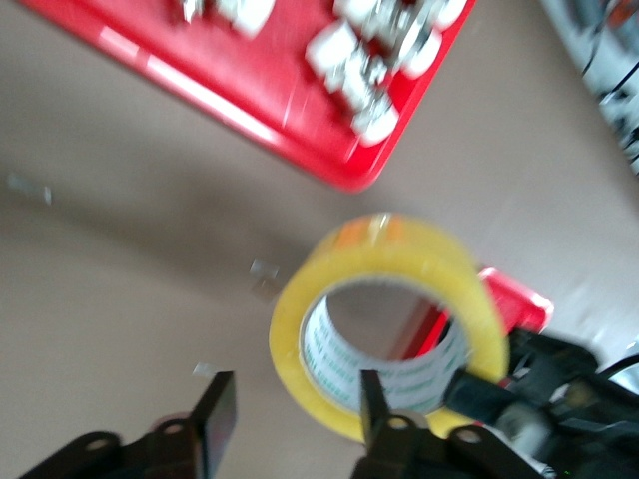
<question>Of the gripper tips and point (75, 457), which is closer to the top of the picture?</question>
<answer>the gripper tips</answer>
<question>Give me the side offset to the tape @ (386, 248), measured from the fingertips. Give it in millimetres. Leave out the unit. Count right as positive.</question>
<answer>47</answer>
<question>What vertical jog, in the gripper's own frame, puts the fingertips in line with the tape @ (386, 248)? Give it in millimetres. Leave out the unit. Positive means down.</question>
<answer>-54</answer>
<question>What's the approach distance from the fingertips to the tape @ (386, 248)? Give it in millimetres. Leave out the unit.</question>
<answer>62</answer>
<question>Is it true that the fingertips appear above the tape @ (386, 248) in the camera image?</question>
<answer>no</answer>
